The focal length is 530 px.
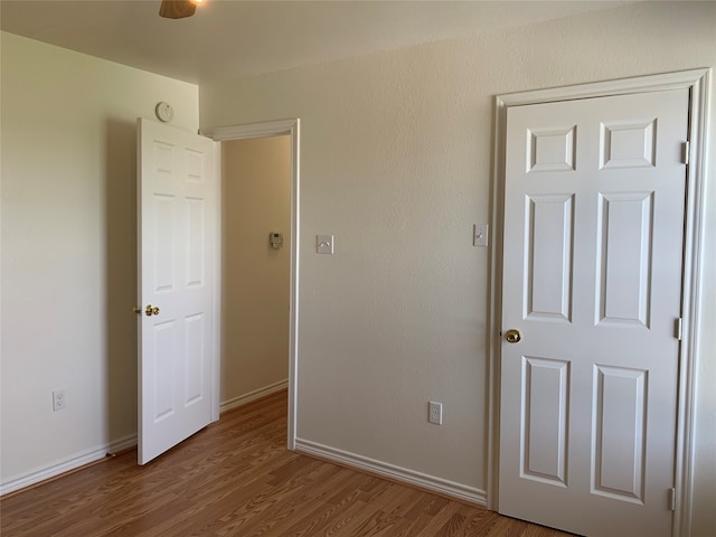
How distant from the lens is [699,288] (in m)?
2.19

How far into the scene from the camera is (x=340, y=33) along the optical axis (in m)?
2.68

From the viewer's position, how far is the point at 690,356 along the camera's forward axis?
2.21 metres

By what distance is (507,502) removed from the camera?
263 cm

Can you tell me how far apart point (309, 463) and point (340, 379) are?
0.54 meters

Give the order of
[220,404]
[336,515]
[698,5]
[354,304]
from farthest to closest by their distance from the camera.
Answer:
[220,404], [354,304], [336,515], [698,5]

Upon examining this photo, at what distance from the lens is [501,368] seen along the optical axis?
8.62 ft

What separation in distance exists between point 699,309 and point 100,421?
3.23m

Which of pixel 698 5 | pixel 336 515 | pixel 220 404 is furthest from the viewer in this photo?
pixel 220 404

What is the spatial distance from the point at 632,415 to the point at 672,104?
1.33 m

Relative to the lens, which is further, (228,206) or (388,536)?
(228,206)

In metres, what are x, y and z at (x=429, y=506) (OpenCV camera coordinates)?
(0.36, 1.21, 2.72)

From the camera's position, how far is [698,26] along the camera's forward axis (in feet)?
7.10

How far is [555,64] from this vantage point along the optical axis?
8.04 feet

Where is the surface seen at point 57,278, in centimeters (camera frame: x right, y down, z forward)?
(-167, 5, 296)

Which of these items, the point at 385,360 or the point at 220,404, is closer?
the point at 385,360

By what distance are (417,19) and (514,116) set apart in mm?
640

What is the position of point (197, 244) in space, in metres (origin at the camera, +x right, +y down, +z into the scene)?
(-1.07, -0.16, 3.56)

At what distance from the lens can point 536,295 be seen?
2518 mm

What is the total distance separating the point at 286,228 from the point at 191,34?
7.17ft

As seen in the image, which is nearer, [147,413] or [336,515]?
[336,515]

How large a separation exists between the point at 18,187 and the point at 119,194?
585 mm

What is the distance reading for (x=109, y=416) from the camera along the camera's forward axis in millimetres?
3285
